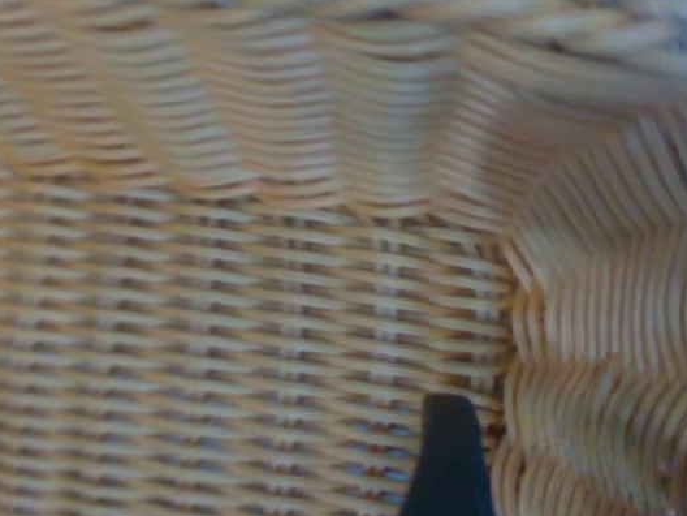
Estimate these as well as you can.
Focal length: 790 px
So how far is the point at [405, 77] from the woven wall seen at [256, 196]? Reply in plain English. Roughly 7.4 cm.
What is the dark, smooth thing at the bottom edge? Probably a gripper finger
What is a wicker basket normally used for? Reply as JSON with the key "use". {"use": "holding or carrying things"}
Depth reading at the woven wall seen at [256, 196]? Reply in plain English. About 19.9 cm from the camera.
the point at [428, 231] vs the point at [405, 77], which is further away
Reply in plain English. The point at [428, 231] lies farther out.
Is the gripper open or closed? Can't tell; only one finger is visible
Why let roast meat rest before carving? Resting helps the meat keep its juices when it is cut.
